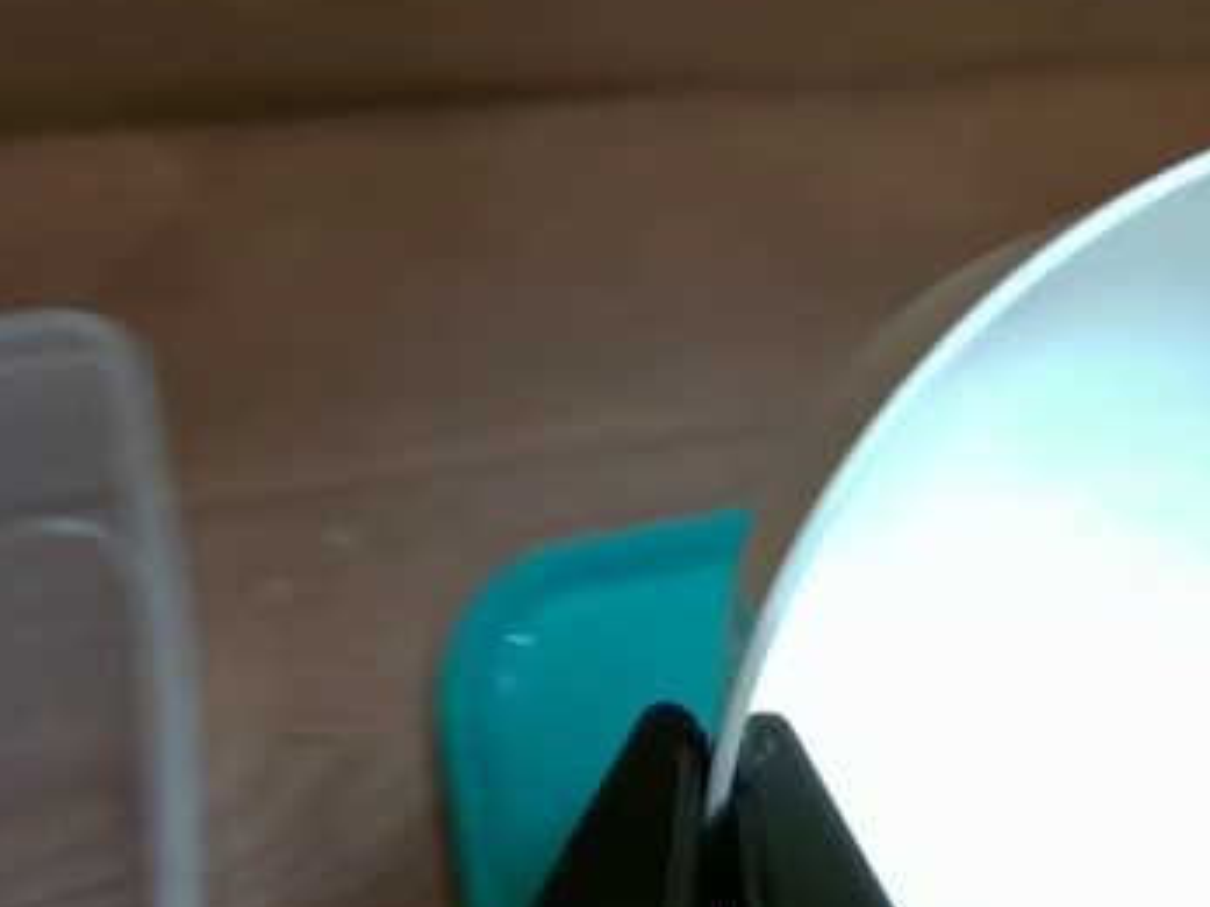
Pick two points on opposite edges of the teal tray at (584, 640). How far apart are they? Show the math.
Actual span ≈ 13.7 cm
Edges: (451, 810), (735, 513)
Apparent span = √((735 − 451)² + (810 − 513)²) = 411 px
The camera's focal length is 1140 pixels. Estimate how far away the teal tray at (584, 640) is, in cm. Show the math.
Depth = focal length × actual span ÷ apparent span = 1140 × 13.7 ÷ 411 = 38.0 cm
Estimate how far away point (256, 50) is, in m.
0.432
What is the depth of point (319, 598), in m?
0.377
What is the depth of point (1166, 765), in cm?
13.2
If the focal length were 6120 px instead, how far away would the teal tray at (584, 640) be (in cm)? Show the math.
Depth = focal length × actual span ÷ apparent span = 6120 × 13.7 ÷ 411 = 204.0 cm
